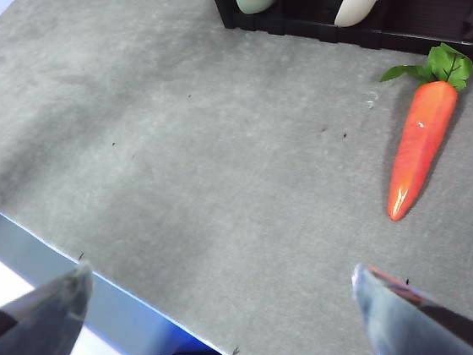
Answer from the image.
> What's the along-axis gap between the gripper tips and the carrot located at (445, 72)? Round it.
11 in from the fingertips.
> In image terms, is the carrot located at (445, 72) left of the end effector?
No
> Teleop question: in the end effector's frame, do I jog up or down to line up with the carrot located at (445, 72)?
It's up.
